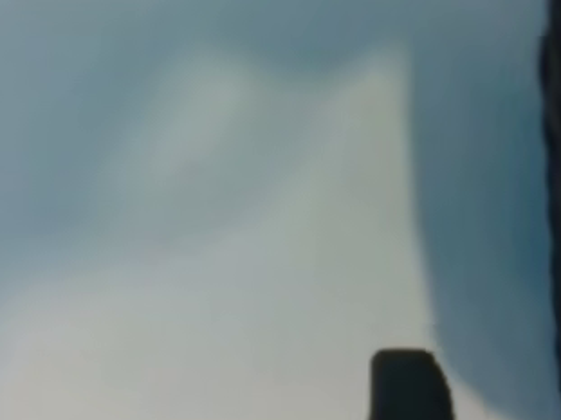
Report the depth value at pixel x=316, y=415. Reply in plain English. In this image, the depth of pixel x=316, y=415 is roughly 23.2 centimetres.
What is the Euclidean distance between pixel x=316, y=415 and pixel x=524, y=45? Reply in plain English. Between pixel x=316, y=415 and pixel x=524, y=45, the distance is 10.4 centimetres.
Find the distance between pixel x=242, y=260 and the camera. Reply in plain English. The camera sees pixel x=242, y=260 at a depth of 22.8 centimetres.
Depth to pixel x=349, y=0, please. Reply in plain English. Looking through the camera, pixel x=349, y=0 is about 22.8 centimetres away.
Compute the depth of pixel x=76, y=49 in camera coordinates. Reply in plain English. The distance from the camera to pixel x=76, y=49 is 22.1 centimetres.
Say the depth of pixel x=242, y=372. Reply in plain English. The scene depth at pixel x=242, y=372 is 22.9 centimetres.
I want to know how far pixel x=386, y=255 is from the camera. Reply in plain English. The depth of pixel x=386, y=255 is 23.3 centimetres.
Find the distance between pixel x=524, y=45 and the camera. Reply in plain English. Measured from the camera, pixel x=524, y=45 is 23.4 centimetres away.
